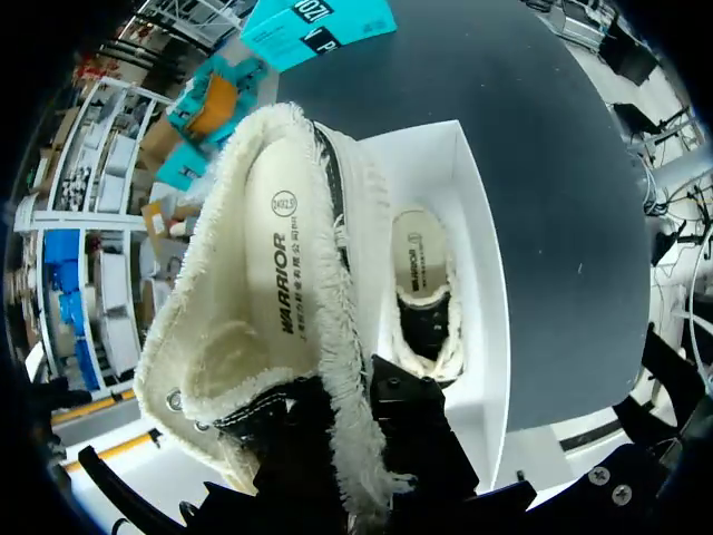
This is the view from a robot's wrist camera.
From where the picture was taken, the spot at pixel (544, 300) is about 25 cm away.
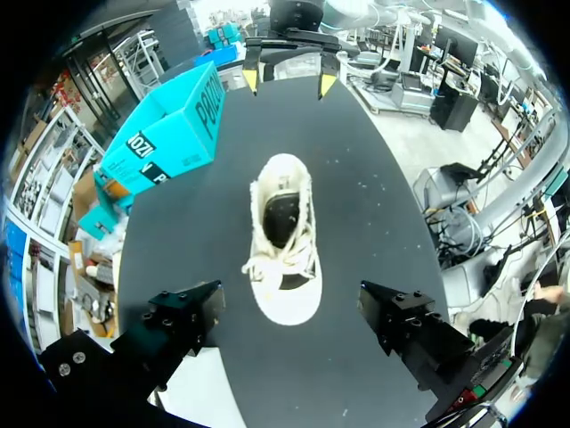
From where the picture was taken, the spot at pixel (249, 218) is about 32 cm away.
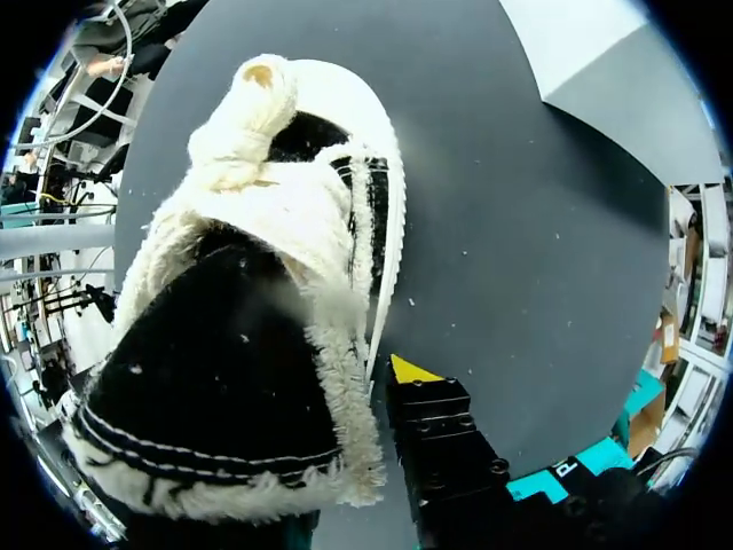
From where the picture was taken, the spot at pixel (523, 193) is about 13 cm away.
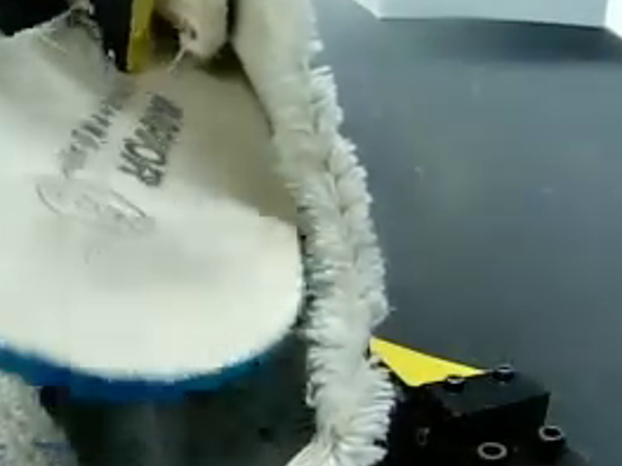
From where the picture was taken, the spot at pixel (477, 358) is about 13 cm away.
